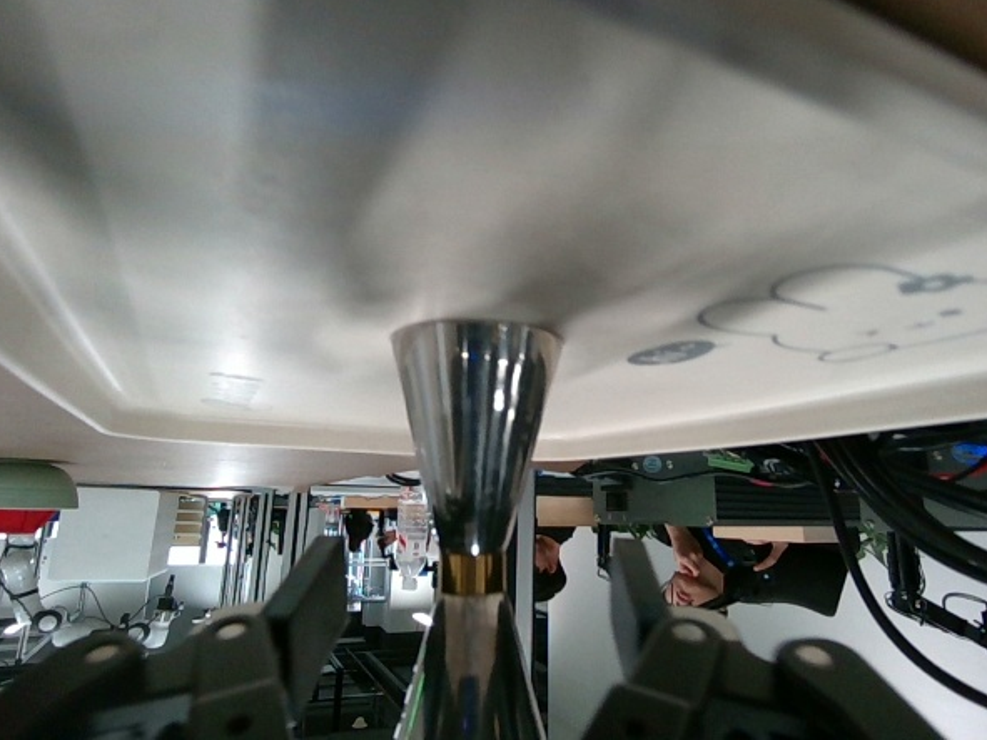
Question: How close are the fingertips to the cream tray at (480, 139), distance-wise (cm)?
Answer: The fingertips are 12.6 cm from the cream tray at (480, 139).

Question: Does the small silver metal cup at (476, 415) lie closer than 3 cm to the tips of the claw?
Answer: No.

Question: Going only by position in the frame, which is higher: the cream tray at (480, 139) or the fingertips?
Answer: In the frame, the cream tray at (480, 139) appears higher than the fingertips.

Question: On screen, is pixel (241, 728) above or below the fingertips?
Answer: Pixel (241, 728) appears below the fingertips in the shot.

